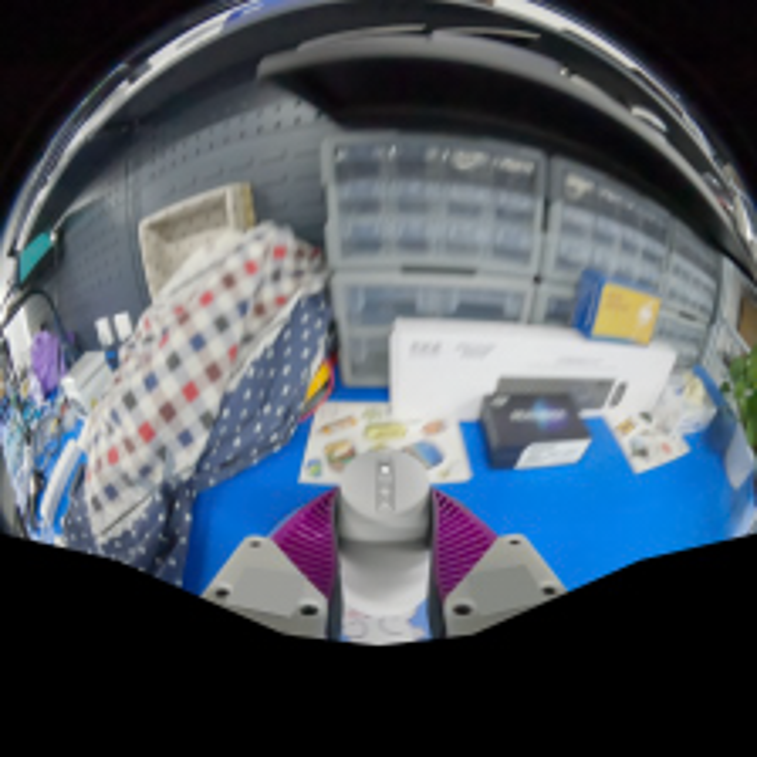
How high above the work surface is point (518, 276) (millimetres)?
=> 198 mm
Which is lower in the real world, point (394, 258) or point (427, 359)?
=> point (427, 359)
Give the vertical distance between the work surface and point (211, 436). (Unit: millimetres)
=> 72 mm
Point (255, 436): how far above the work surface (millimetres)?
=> 53 mm
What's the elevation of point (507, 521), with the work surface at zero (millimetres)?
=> 0 mm
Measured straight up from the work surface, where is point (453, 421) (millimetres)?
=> 0 mm
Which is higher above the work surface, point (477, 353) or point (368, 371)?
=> point (477, 353)
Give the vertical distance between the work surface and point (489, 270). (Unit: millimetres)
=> 202 mm
